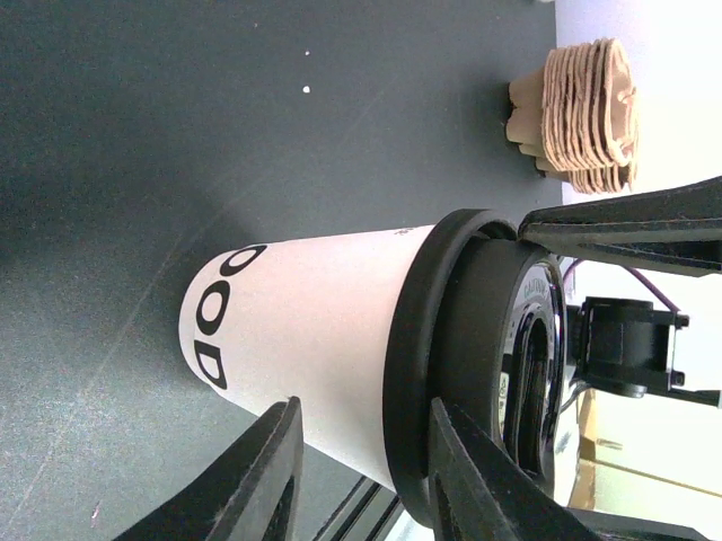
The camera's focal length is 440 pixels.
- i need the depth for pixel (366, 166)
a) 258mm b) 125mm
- a
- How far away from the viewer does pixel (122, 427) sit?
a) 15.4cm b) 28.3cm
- a
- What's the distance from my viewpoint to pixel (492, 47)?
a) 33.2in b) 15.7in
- b
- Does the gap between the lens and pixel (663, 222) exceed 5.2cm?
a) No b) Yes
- b
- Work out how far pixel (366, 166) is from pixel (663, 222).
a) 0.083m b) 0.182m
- b
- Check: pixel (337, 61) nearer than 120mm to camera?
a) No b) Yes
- a
